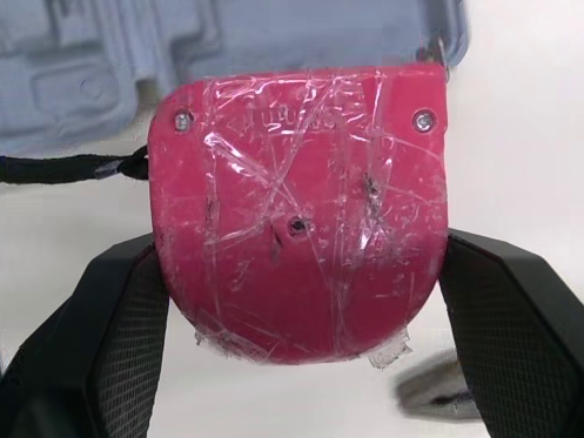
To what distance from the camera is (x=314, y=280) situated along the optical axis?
0.09 meters

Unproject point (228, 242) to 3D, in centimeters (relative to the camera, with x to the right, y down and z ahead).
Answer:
(-1.2, 0.4, 8.7)

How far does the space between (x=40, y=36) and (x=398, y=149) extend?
0.14 metres

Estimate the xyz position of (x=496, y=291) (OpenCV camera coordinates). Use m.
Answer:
(0.034, 0.012, 0.079)

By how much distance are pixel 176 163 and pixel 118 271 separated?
0.02 meters

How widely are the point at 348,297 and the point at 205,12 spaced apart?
12.9 centimetres

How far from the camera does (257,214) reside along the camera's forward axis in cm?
8.6

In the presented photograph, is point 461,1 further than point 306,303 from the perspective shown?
Yes

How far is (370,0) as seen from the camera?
179mm

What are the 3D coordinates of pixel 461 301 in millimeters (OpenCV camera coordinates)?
(33, 16, 93)

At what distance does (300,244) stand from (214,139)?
0.084 feet

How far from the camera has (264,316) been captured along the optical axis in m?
0.09

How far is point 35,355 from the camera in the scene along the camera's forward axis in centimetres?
6.0

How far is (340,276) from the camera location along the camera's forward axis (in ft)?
0.29

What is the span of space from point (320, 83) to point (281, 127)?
0.01 metres

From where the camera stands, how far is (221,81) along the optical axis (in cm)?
8.5

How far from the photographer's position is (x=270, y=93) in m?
0.09

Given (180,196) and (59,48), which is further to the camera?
(59,48)

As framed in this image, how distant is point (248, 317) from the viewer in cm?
8.9

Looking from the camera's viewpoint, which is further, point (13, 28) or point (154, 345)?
point (13, 28)
